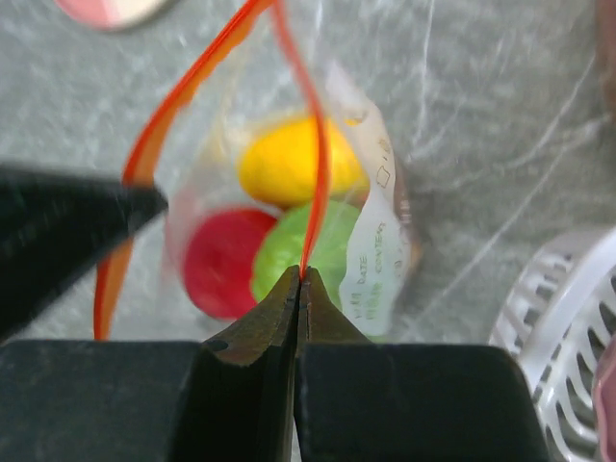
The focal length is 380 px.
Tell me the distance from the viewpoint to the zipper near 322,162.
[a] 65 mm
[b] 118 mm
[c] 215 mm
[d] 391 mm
c
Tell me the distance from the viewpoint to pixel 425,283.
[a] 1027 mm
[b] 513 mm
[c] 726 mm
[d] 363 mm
d
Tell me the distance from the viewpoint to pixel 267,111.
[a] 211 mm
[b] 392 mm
b
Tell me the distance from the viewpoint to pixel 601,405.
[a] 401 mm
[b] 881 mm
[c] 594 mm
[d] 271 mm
d
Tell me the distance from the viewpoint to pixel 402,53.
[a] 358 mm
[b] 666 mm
a
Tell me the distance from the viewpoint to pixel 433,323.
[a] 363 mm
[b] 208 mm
a
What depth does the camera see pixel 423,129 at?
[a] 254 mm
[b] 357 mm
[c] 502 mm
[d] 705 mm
b
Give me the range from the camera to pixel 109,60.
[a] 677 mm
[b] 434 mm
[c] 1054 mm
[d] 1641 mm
b
